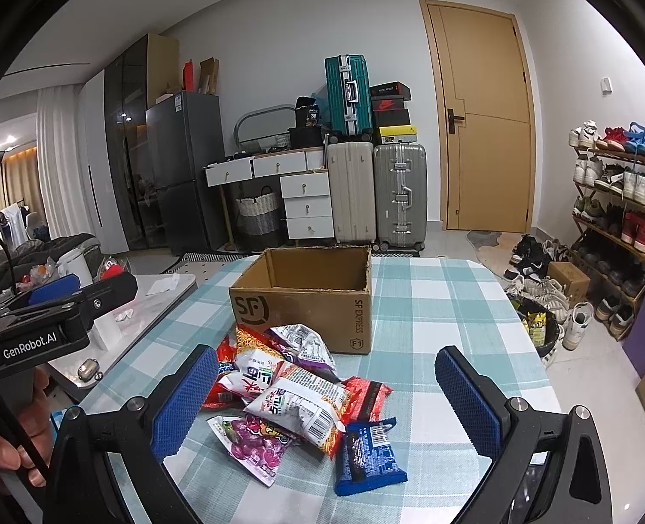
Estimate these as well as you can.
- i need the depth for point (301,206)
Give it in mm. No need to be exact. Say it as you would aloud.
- Two thousand one hundred sixty-one millimetres
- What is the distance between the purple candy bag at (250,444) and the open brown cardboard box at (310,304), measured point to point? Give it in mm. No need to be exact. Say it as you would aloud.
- Two hundred eight millimetres
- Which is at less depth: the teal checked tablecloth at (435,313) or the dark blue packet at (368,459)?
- The dark blue packet
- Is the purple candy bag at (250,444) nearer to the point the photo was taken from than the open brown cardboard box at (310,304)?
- Yes
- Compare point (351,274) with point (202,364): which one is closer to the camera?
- Point (202,364)
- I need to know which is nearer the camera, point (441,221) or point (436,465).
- Point (436,465)
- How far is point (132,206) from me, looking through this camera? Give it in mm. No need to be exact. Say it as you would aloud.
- Two thousand seven hundred sixty-nine millimetres
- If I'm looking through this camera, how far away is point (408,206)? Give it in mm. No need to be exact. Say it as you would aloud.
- One thousand eight hundred seventy-seven millimetres
